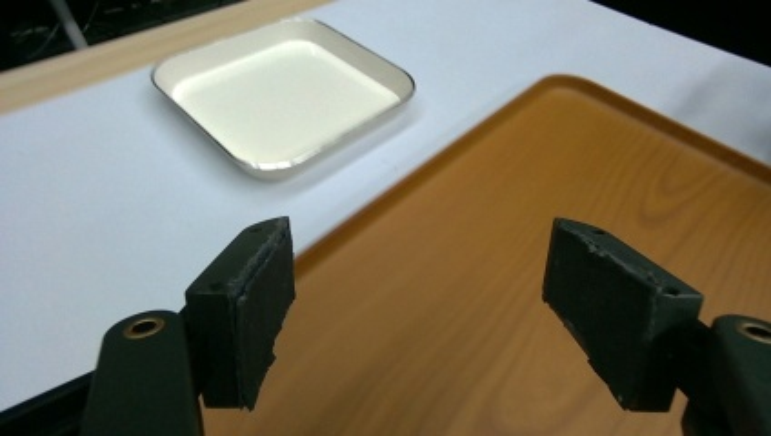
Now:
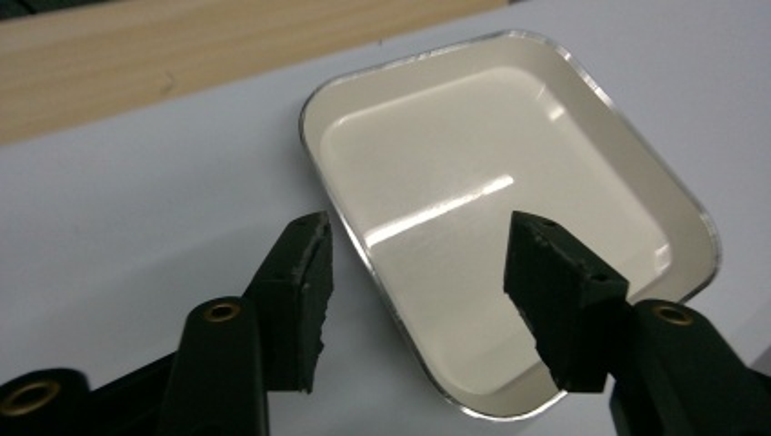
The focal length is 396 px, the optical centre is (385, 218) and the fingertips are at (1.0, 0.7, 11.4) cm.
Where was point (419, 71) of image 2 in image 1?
[230, 48]
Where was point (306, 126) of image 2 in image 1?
[159, 83]
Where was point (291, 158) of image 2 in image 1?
[156, 104]
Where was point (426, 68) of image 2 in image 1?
[235, 46]
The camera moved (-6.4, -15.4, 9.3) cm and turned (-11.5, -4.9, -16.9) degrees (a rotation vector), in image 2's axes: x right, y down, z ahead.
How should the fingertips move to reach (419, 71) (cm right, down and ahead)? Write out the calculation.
In image 1: (230, 48)
Lens distortion: small
With the camera's turn undone = (230, 48) rotated by (11.5, 4.9, 16.9) degrees = (324, -88)
Parallax in y = -88 - 71 = -159 px
Pixels from centre = -88 - 218 = -306 px
Depth = (focal length * move down - pixels from centre * move ahead) / parallax = (396 * (-15.4) - (-306) * 9.3) / (-159) = (-6098.4 - (-2845.8)) / (-159) = -3252.6 / (-159) = 20.5 cm
Right of the camera = (x - centre x) * depth / focal length = (419 - 385) * 20.5 / 396 = 1.8 cm
Down from the camera = (y - centre y) * depth / focal length = (71 - 218) * 20.5 / 396 = -7.6 cm
From the fingertips = (right, down, depth) - fingertips = (1.8, -7.6, 20.5) - (1.0, 0.7, 11.4) = (0.8, -8.3, 9.1) cm
Between the fingers? no
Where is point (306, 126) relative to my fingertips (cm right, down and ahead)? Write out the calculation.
In image 1: (159, 83)
Lens distortion: small
With the camera's turn undone = (159, 83) rotated by (11.5, 4.9, 16.9) degrees = (243, -66)
Parallax in y = -66 - 126 = -192 px
Pixels from centre = -66 - 218 = -284 px
Depth = (focal length * move down - pixels from centre * move ahead) / parallax = (396 * (-15.4) - (-284) * 9.3) / (-192) = (-6098.4 - (-2641.2)) / (-192) = -3457.2 / (-192) = 18.0 cm
Right of the camera = (x - centre x) * depth / focal length = (306 - 385) * 18.0 / 396 = -3.6 cm
Down from the camera = (y - centre y) * depth / focal length = (126 - 218) * 18.0 / 396 = -4.2 cm
From the fingertips = (right, down, depth) - fingertips = (-3.6, -4.2, 18.0) - (1.0, 0.7, 11.4) = (-4.6, -4.9, 6.6) cm
Between the fingers? no
